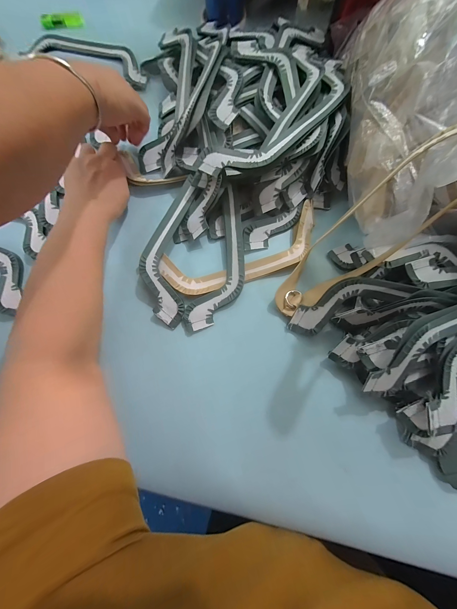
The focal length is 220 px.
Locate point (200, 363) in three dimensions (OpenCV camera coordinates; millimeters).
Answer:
(-36, 77, 281)

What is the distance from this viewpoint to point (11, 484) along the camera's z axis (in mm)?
143

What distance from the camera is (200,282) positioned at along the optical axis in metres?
0.299

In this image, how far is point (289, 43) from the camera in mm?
339

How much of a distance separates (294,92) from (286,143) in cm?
10.5

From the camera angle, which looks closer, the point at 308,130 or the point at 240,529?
the point at 240,529

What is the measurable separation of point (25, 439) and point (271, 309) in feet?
0.870

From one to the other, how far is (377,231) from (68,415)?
0.343 metres

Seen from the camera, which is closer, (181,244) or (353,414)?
(353,414)

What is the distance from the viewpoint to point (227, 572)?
0.534ft

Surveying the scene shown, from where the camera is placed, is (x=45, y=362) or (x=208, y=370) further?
(x=208, y=370)

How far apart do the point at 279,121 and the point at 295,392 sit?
36.3 centimetres

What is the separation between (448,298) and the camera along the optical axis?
0.787ft

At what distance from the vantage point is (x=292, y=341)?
28.7 cm

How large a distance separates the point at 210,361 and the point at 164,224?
7.83 inches

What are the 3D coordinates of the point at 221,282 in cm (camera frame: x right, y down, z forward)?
(-1.0, -3.1, 30.0)

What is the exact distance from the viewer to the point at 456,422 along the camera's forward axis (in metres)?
0.220

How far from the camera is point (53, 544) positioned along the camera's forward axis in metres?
0.112

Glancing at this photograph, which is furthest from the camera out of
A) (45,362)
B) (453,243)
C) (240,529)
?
(453,243)

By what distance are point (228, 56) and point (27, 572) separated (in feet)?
1.827

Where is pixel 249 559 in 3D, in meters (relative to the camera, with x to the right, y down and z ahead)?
(0.018, 0.216, 0.182)

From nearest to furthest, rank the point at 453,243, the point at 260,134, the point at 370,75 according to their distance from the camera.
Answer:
1. the point at 370,75
2. the point at 453,243
3. the point at 260,134

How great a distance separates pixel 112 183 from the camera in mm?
297
